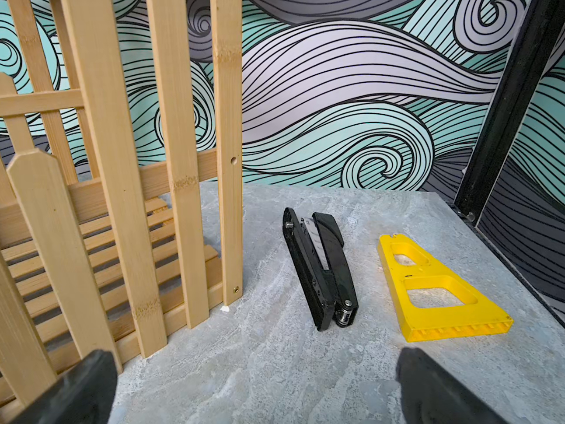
In this wrist-cam shot, is the black stapler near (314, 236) on the left or the right side of the fingers? Tell me briefly. -> Going by the photo, right.
How far should I advance the hand so its fingertips are level with the black stapler? A rough figure will do. Answer in a sentence. -> That'd be 22 cm.
Measure the gap from the fingertips to the yellow plastic block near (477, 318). A rough figure will do. Answer in a sentence. -> Distance is 25 cm.
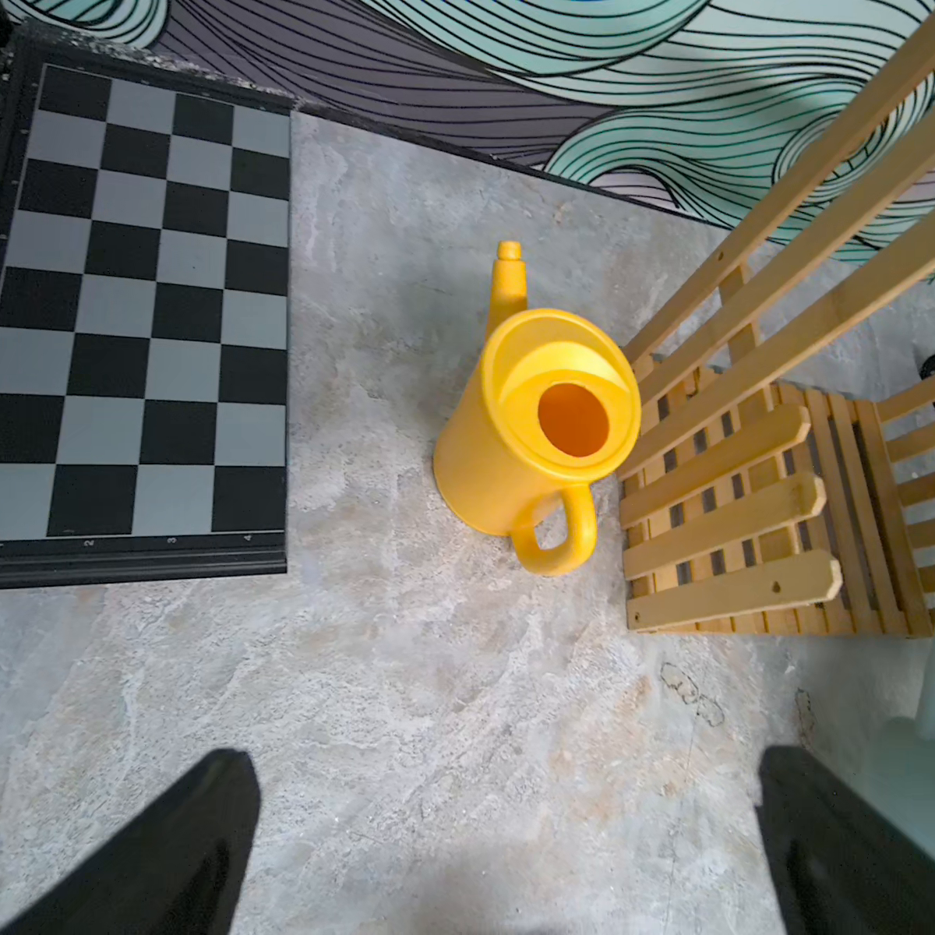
In this wrist-cam shot, is the chessboard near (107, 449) on the left or the right side of the fingers? Tell me briefly. -> Going by the photo, left.
How far should I advance the hand so its fingertips are level with the yellow watering can? A rough figure will do. Answer in a sentence. -> That'd be 18 cm.
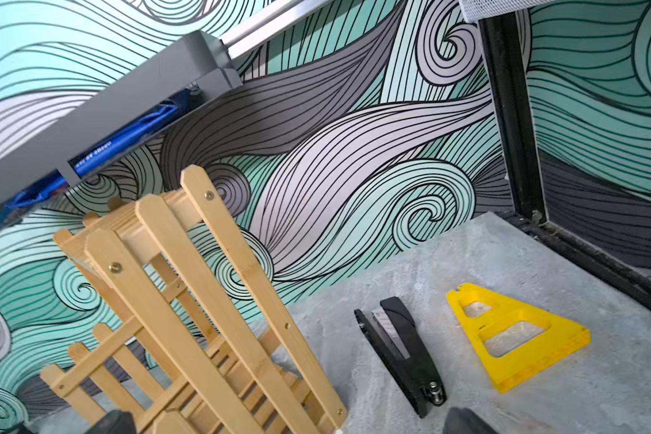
In this wrist-cam shot, is the black stapler on the left or the right side of the fingers? Tell me briefly. -> Going by the photo, right.
How far should I advance the hand so its fingertips are level with the yellow plastic block near (564, 337)? A rough figure will do. Answer in a sentence. -> That'd be 17 cm.
